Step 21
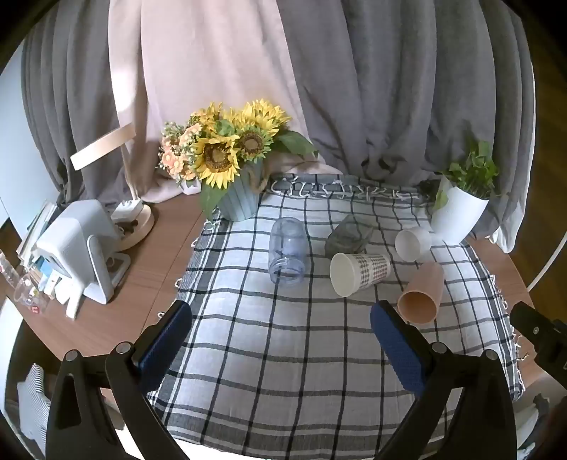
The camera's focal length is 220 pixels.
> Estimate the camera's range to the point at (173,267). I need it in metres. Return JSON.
{"result_m": 0.42}
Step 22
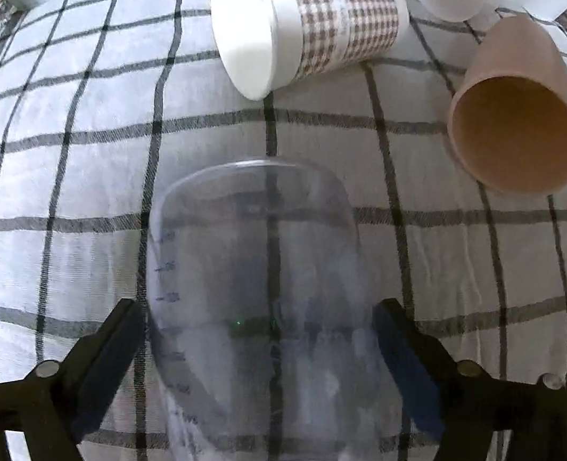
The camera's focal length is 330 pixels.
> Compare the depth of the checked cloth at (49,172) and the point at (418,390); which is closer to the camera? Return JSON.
{"result": "point at (418,390)"}
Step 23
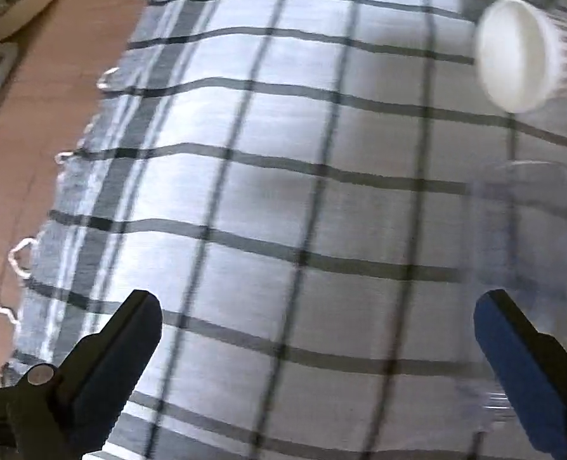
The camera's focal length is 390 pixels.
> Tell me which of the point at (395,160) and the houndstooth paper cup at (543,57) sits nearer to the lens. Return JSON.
{"result": "houndstooth paper cup at (543,57)"}
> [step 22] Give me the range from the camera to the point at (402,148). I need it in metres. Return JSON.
{"result_m": 0.16}
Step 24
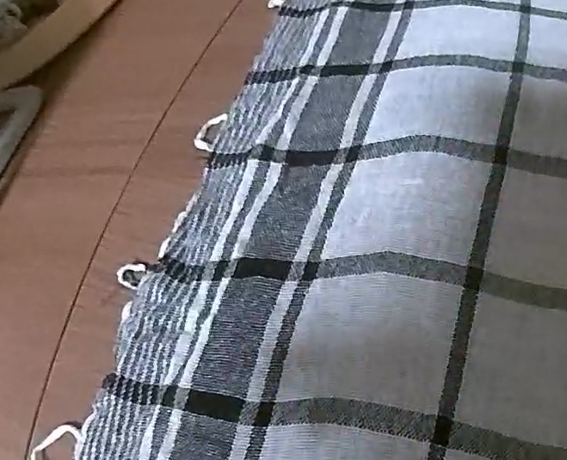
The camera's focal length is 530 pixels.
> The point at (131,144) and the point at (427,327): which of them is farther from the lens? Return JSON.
{"result": "point at (131,144)"}
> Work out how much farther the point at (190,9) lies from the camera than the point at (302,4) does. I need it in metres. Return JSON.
{"result_m": 0.05}
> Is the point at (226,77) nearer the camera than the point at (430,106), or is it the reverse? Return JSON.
{"result": "point at (430,106)"}
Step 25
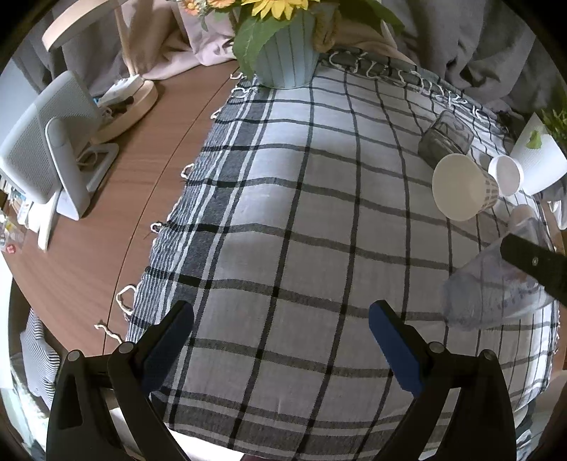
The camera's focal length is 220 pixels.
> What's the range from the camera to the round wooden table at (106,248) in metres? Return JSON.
{"result_m": 0.20}
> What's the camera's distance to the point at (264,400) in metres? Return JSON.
{"result_m": 0.14}
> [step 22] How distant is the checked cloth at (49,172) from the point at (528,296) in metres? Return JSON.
{"result_m": 0.28}
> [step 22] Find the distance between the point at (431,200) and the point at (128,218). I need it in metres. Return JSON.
{"result_m": 0.15}
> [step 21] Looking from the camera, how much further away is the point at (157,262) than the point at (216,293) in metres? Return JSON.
{"result_m": 0.06}
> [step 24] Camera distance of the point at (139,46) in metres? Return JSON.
{"result_m": 0.33}
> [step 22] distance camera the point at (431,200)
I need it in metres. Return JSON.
{"result_m": 0.15}
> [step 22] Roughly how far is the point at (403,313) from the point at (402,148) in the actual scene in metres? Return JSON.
{"result_m": 0.09}
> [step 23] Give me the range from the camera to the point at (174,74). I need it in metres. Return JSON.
{"result_m": 0.27}
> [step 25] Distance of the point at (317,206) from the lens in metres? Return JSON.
{"result_m": 0.21}
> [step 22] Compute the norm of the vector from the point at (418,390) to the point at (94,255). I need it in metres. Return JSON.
{"result_m": 0.15}
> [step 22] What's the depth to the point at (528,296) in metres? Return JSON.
{"result_m": 0.14}
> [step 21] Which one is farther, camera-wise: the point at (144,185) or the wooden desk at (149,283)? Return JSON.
{"result": "point at (144,185)"}
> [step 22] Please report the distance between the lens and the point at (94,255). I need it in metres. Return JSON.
{"result_m": 0.14}
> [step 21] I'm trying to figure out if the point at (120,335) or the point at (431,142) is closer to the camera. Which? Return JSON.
{"result": "point at (120,335)"}
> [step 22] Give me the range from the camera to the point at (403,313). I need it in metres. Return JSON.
{"result_m": 0.10}
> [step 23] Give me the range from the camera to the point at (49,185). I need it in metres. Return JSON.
{"result_m": 0.27}
